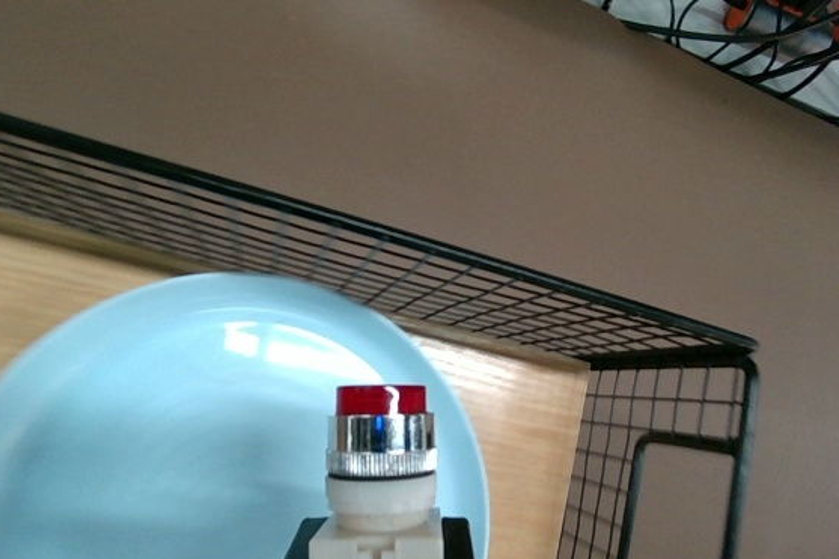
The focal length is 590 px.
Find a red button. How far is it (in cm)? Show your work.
Location: (354, 400)
Edge pixels: (338, 400), (425, 400)
Span in the image = 425 - 338 = 87 px
Real span ≈ 2.2 cm
Depth = focal length × real span / span in the image = 590 × 2.2 / 87 = 14.9 cm
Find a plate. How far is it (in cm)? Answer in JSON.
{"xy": [137, 461], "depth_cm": 21.1}
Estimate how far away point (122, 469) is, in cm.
20.9
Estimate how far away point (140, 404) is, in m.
0.211
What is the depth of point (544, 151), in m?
0.451
